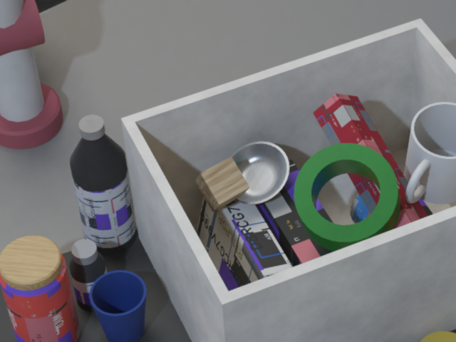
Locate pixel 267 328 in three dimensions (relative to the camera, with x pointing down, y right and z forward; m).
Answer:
(0.170, 0.043, 1.377)

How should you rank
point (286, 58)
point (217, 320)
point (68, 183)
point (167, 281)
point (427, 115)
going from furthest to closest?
point (286, 58) > point (68, 183) > point (167, 281) > point (427, 115) > point (217, 320)

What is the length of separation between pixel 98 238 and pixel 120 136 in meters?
0.216

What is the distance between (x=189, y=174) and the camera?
1.600m

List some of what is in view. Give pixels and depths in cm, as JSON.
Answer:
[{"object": "cube", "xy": [221, 184], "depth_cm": 150.6}]

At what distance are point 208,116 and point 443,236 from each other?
32.8 centimetres

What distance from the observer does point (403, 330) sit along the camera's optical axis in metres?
1.496

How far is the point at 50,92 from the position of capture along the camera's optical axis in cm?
180.9

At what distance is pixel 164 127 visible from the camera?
1525 millimetres

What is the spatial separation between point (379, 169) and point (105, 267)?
1.200ft

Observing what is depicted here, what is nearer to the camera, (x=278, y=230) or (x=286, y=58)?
(x=278, y=230)

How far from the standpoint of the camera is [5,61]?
1.689 metres

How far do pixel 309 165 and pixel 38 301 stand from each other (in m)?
0.343

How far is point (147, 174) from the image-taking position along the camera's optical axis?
1463 millimetres

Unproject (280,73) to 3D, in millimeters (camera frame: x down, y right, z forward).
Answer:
(-117, 63, 1543)

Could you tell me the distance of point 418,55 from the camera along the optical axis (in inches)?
63.38

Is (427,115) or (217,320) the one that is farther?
(427,115)

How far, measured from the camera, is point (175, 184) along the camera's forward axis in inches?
63.10
